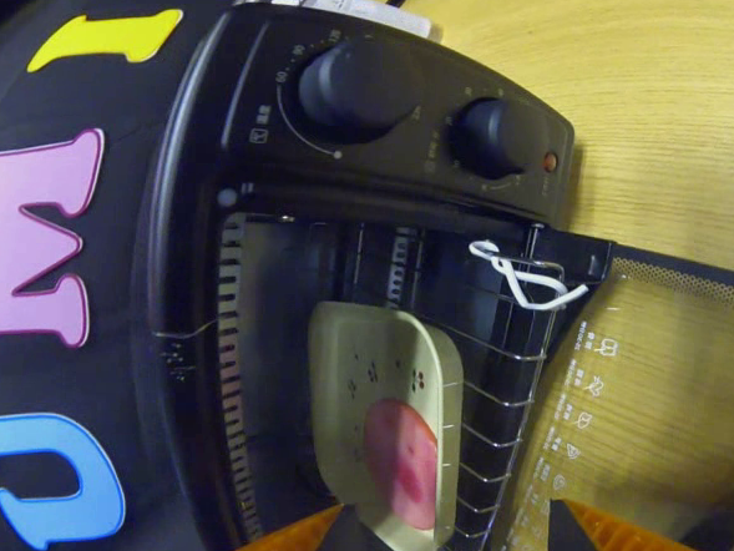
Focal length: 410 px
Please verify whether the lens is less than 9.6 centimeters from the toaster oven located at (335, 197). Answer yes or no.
No
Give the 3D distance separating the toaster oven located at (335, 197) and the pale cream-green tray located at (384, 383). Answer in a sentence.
The distance is about 12.4 centimeters.
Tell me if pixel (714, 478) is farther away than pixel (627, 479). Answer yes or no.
No
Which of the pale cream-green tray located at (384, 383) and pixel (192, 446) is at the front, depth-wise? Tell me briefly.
Closer: pixel (192, 446)
